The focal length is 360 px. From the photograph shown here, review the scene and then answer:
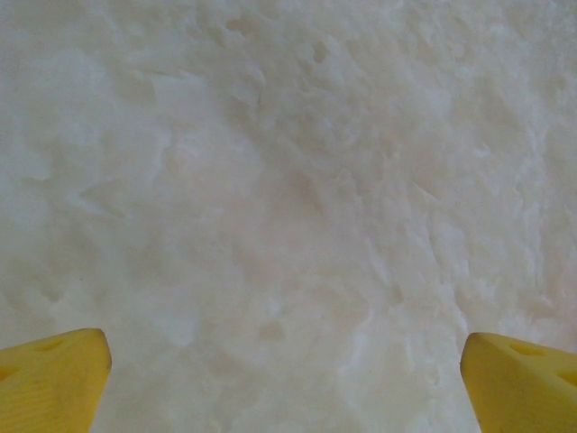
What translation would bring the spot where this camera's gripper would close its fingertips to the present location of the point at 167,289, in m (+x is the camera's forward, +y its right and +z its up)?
(0.064, -0.052, 0.003)

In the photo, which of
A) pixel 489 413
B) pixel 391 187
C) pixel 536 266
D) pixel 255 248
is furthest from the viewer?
pixel 536 266

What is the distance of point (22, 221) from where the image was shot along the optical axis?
14.0 cm

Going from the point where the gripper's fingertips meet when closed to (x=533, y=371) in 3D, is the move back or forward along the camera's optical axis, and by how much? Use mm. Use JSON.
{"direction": "back", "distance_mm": 24}

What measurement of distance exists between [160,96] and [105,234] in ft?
0.226

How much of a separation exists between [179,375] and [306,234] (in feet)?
0.295

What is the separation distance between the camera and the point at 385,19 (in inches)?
8.97

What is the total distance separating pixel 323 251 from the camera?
0.190 metres

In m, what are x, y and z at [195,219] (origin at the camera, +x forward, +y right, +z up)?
(0.166, -0.041, 0.000)

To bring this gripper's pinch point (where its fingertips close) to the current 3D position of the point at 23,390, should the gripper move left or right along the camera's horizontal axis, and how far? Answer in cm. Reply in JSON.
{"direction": "left", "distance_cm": 4.8}

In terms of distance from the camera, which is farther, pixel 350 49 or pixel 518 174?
pixel 518 174

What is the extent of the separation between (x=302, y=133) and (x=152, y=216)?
3.53 inches

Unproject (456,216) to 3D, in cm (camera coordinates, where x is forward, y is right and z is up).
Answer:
(23.1, 11.4, 0.2)

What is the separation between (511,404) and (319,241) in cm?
12.1

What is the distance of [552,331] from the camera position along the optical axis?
0.833 ft

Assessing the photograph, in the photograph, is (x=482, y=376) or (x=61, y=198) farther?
(x=61, y=198)

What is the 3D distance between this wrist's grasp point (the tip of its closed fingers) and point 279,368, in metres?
0.088

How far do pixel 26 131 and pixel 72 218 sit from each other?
0.040 meters

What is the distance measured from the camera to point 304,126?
0.195m

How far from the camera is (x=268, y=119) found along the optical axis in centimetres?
18.7

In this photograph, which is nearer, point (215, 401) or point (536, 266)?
point (215, 401)

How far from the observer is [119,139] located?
158 mm

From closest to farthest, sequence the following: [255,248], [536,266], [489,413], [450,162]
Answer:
[489,413]
[255,248]
[450,162]
[536,266]

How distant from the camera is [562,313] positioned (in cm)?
26.1

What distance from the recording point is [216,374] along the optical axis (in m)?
0.161

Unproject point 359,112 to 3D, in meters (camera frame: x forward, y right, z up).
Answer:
(0.211, 0.046, 0.064)
